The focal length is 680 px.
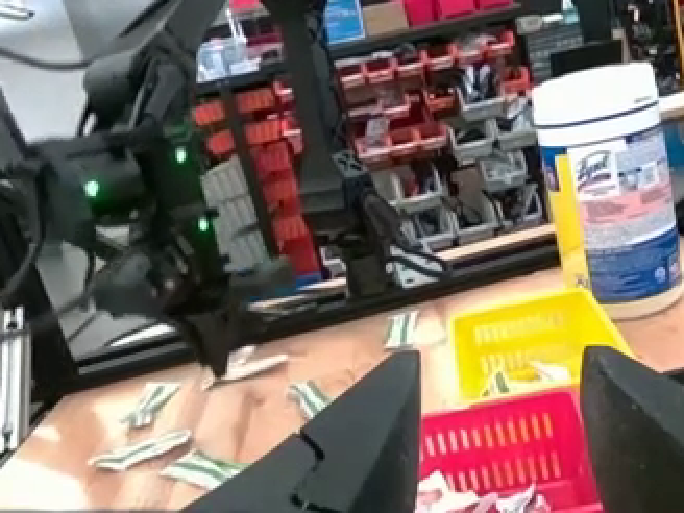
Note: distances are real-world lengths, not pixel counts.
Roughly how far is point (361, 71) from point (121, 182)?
1871 mm

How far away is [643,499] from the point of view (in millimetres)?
77

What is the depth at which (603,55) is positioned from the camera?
86.28 inches

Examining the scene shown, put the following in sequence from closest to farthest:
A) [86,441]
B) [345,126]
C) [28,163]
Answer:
[28,163] < [86,441] < [345,126]

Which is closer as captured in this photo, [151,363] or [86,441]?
[86,441]

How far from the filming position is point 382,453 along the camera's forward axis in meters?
0.071

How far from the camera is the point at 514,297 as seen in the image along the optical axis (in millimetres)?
694

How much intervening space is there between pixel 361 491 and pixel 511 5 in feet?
7.694

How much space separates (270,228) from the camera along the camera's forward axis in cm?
277.2

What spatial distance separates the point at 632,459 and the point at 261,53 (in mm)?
2664

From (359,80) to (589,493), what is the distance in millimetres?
2053

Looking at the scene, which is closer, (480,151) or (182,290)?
(182,290)

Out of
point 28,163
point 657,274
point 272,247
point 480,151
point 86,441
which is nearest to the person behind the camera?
point 28,163

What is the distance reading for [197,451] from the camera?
0.562 metres

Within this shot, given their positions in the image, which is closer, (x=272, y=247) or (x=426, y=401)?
(x=426, y=401)

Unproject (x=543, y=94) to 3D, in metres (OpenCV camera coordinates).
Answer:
(0.174, -0.140, 0.568)

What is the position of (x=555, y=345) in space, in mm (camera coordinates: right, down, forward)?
(166, 69, 509)

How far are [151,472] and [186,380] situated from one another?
17.5 cm

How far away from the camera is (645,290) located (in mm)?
551

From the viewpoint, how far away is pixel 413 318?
0.711 meters

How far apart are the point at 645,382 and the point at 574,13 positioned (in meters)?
4.616

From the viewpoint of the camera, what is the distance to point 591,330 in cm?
47.1

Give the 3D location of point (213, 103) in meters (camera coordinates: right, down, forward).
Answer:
(-0.480, -0.588, 2.686)
